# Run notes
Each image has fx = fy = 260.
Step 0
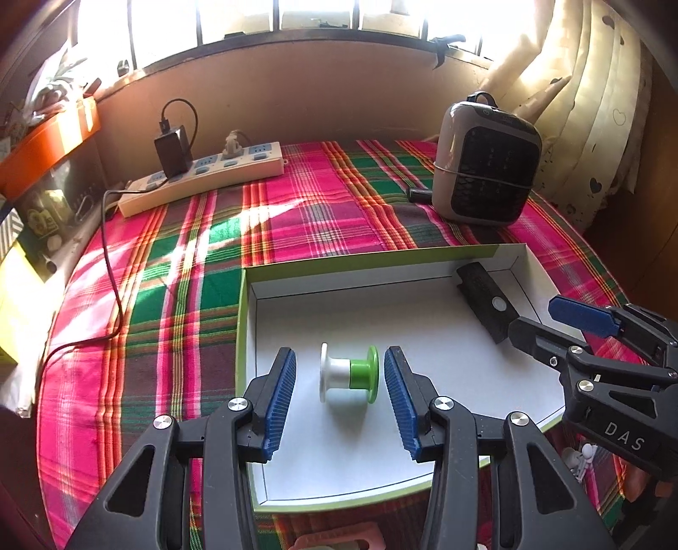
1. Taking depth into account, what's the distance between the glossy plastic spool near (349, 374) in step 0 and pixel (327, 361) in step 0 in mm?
14mm
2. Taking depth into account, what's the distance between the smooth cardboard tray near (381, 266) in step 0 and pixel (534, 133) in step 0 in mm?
214mm
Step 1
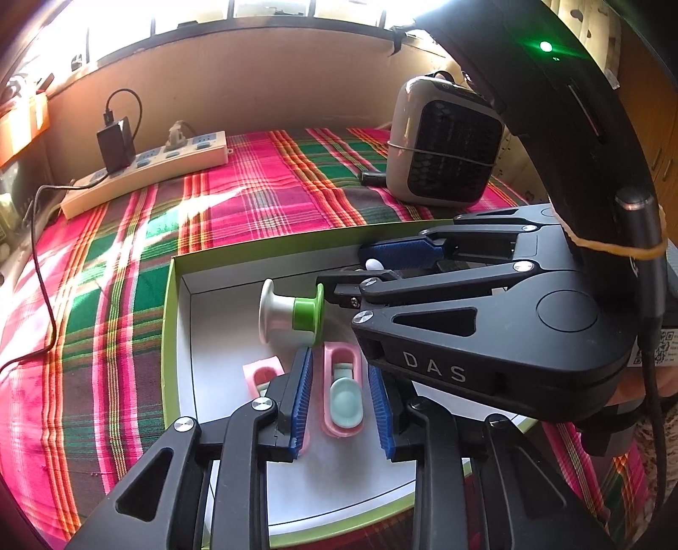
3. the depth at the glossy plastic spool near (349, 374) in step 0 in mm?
132mm
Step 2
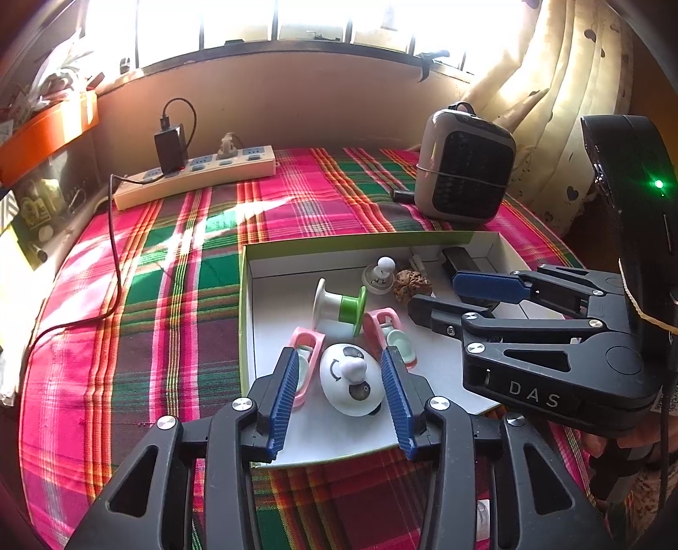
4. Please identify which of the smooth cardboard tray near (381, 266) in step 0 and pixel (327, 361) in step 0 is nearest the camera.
Pixel (327, 361) in step 0
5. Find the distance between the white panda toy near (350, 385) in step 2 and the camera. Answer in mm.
130mm
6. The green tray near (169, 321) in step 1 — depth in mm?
106mm
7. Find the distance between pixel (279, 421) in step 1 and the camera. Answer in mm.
73mm
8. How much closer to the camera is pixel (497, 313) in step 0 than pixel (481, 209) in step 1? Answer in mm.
122mm
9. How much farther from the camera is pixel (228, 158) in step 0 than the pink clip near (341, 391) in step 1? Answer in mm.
203mm
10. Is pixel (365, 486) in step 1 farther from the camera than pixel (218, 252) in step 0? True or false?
False
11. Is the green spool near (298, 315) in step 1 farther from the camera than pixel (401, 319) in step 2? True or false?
False
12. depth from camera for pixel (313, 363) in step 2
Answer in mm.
138mm
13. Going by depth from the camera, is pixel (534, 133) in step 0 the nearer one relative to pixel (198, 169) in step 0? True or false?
True
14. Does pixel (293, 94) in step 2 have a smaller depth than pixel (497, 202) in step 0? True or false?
False
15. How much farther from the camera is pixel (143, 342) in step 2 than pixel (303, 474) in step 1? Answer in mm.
53mm
